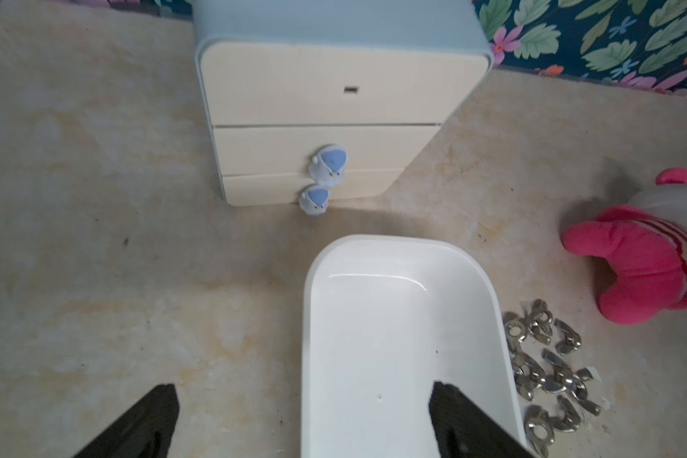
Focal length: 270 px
Shift needed to aim at the smooth white storage box at pixel column 355, row 75, excluding any forward motion?
A: 25 millimetres left; 98 millimetres up
B: 25 millimetres right; 98 millimetres down
C: 25 millimetres right; 98 millimetres up
D: 25 millimetres left; 98 millimetres down
Answer: C
In gripper-forward terms, how far away is the smooth white storage box at pixel column 355, row 75 from the tips?
A: 171 millimetres
B: 78 millimetres
C: 252 millimetres
D: 116 millimetres
Answer: D
